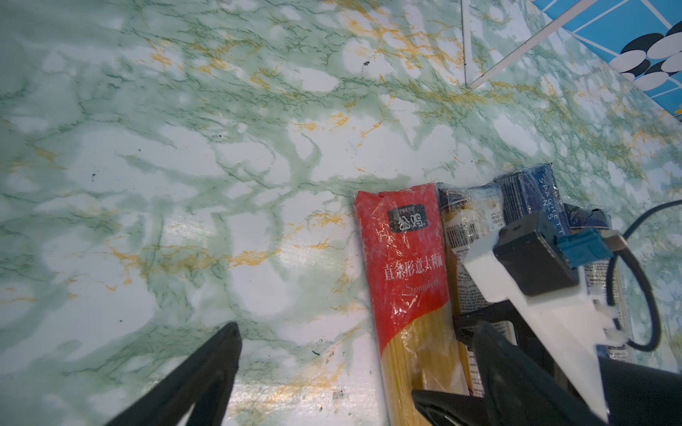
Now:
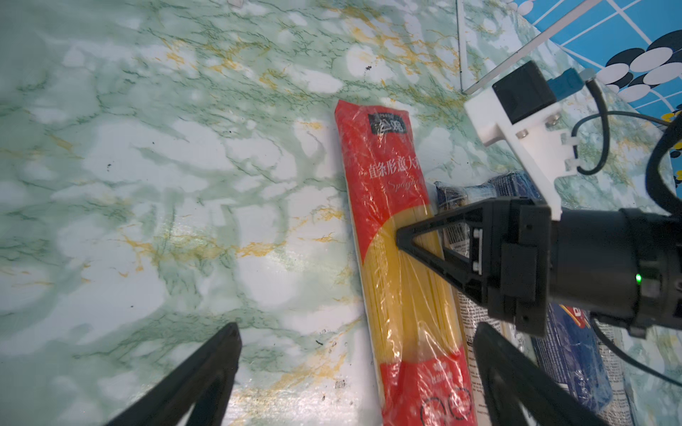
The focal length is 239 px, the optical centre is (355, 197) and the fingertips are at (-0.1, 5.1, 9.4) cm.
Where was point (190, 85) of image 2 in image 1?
[177, 88]
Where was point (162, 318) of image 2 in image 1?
[152, 332]
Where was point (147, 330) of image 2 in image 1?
[137, 344]
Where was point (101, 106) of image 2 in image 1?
[83, 113]
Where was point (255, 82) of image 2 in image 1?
[246, 83]
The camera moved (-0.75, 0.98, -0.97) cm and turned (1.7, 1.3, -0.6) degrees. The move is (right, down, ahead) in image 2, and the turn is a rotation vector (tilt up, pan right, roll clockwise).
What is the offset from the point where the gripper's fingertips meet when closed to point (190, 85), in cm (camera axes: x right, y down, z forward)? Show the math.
In image 1: (177, 88)
Lens distortion: small
With the camera's turn undone = (177, 88) rotated by (-1.7, -1.3, 0.6) degrees = (172, 93)
Disparity in x = 172 - 190 = -18 px
Pixels from centre = 172 - 355 = -183 px
Depth = (focal length * move right - pixels from centre * move ahead) / disparity = (239 * (-0.75) - (-183) * (-0.97)) / (-18) = (-179.25 - 177.51) / (-18) = -356.76 / (-18) = 19.8 cm
Right of the camera ≈ -13.8 cm
Down from the camera ≈ -8.7 cm
Offset = (right, down, depth) - fingertips = (-13.8, -8.7, 19.8) - (-0.1, 5.1, 9.4) = (-13.7, -13.8, 10.4) cm
Between the fingers? no
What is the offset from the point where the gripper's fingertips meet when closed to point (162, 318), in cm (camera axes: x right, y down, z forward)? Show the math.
In image 1: (152, 332)
Lens distortion: small
With the camera's turn undone = (152, 332) rotated by (-1.7, -1.3, 0.6) degrees = (137, 342)
Disparity in x = 137 - 162 = -25 px
Pixels from centre = 137 - 355 = -218 px
Depth = (focal length * move right - pixels from centre * move ahead) / disparity = (239 * (-0.75) - (-218) * (-0.97)) / (-25) = (-179.25 - 211.46) / (-25) = -390.71 / (-25) = 15.6 cm
Right of the camera ≈ -12.7 cm
Down from the camera ≈ 7.4 cm
Offset = (right, down, depth) - fingertips = (-12.7, 7.4, 15.6) - (-0.1, 5.1, 9.4) = (-12.6, 2.3, 6.2) cm
Between the fingers? no
